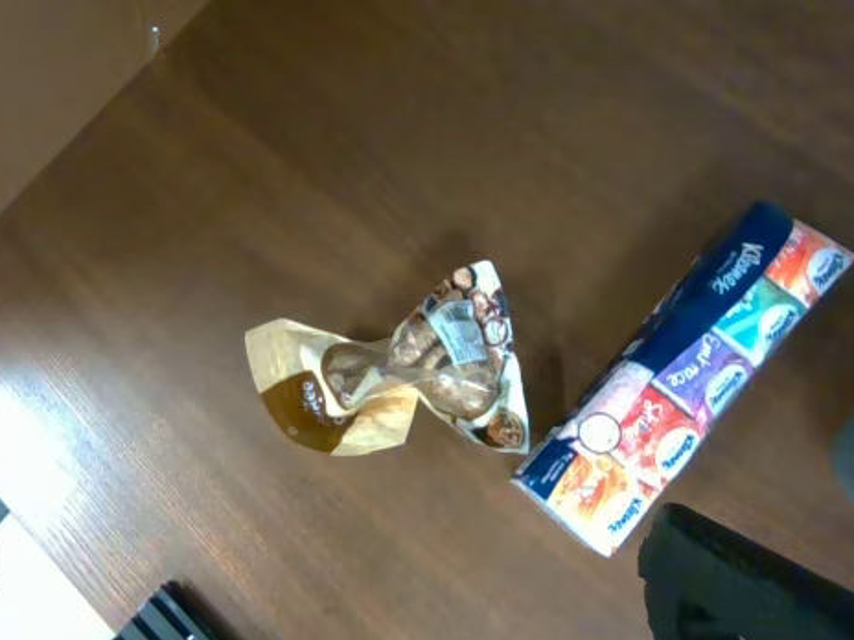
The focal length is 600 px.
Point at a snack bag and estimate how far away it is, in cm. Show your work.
Pixel: (345, 387)
Edge pixels: (277, 421), (514, 353)
Apparent size = √((514 − 277)² + (421 − 353)²) = 247 px
Physical size ≈ 17.8 cm
Distance = focal length × physical size ÷ apparent size = 600 × 17.8 ÷ 247 = 43.2 cm
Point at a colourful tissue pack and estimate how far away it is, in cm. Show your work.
Pixel: (613, 453)
Edge pixels: (559, 519), (804, 225)
Apparent size = √((804 − 559)² + (519 − 225)²) = 383 px
Physical size ≈ 26.3 cm
Distance = focal length × physical size ÷ apparent size = 600 × 26.3 ÷ 383 = 41.2 cm
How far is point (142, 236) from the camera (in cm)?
53.8
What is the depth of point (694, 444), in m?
0.392
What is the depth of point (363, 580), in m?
0.454
